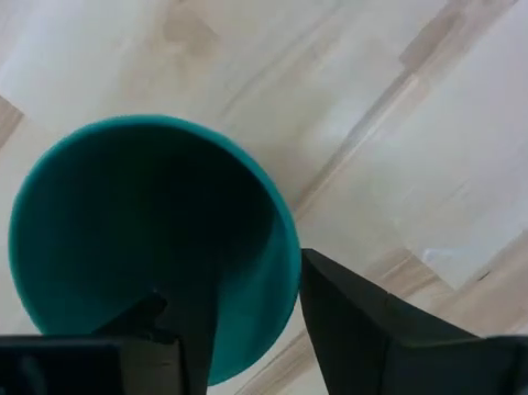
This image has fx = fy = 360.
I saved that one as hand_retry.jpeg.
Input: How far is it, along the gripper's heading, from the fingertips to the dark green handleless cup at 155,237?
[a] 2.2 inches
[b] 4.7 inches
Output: [a] 2.2 inches
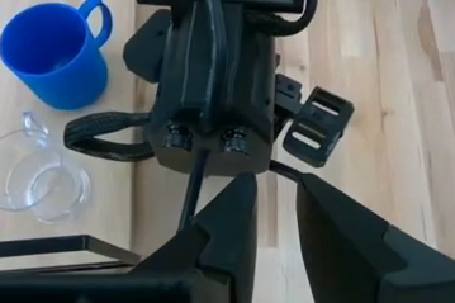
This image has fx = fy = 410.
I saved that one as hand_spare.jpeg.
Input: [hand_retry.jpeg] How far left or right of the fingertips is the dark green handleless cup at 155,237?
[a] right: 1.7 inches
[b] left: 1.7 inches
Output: [b] left: 1.7 inches
